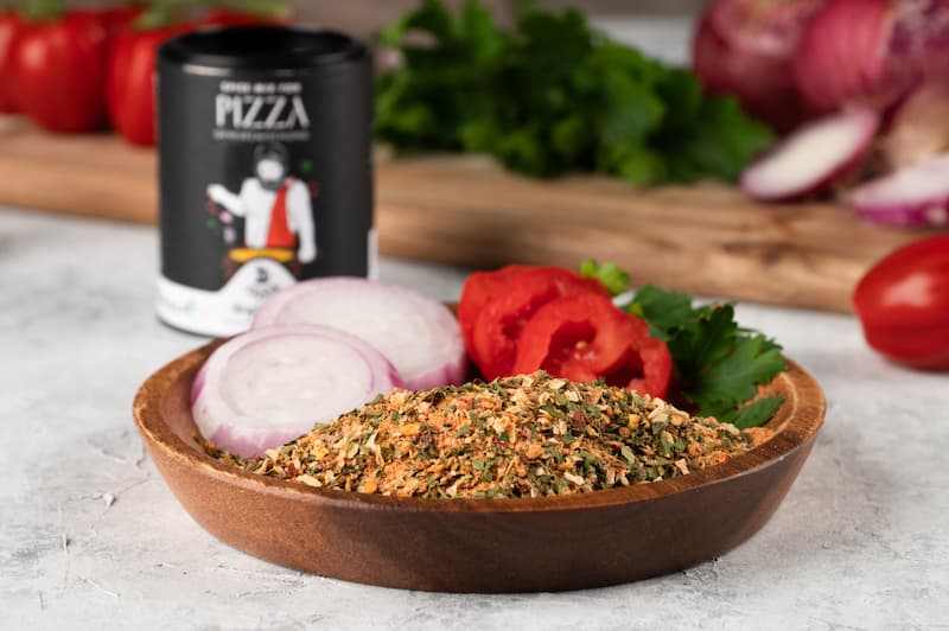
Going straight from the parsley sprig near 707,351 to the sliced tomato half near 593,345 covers 3.7 cm.
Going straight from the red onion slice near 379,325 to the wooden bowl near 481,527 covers 12.0 cm.
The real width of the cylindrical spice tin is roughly 6.6 cm.
